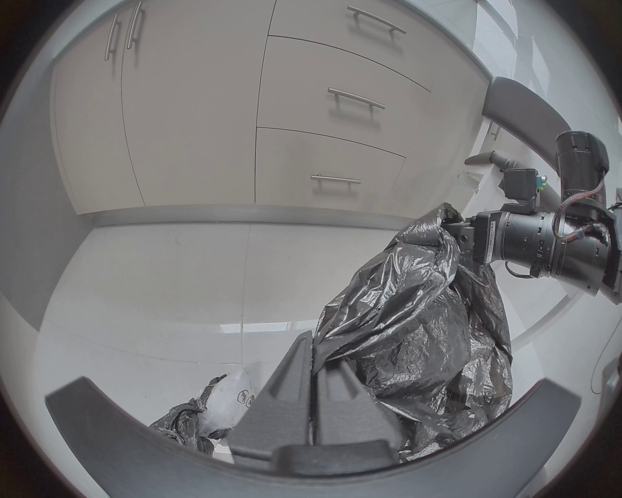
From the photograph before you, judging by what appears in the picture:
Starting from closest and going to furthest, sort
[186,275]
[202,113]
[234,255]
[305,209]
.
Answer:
1. [202,113]
2. [186,275]
3. [234,255]
4. [305,209]

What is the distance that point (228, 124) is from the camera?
12.51 inches

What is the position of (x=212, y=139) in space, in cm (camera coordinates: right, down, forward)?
(-24.5, -27.2, 33.0)

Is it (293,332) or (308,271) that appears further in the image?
(308,271)

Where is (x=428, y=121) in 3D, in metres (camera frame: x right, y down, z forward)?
(0.359, -0.393, 0.365)

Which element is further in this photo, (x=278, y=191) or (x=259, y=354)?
(x=278, y=191)

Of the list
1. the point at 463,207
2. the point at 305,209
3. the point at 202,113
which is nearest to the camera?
the point at 202,113

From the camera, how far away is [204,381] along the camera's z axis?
237 millimetres

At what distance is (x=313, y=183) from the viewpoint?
477 mm

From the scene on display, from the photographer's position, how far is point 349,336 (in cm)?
6.6

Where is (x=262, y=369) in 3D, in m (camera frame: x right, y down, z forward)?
(-0.097, 0.239, 0.283)

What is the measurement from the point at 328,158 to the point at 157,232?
632 mm

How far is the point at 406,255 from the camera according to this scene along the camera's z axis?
0.278ft

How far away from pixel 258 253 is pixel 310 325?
263 mm

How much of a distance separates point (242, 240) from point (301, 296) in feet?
0.886

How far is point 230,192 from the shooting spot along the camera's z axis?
0.444 m

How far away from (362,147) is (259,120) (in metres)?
0.282

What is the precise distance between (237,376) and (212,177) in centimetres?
46.7

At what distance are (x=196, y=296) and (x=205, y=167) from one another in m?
0.338

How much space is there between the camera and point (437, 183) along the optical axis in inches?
21.23

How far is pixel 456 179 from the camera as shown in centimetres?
53.7

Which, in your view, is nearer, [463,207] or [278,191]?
[278,191]

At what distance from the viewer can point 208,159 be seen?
362 mm
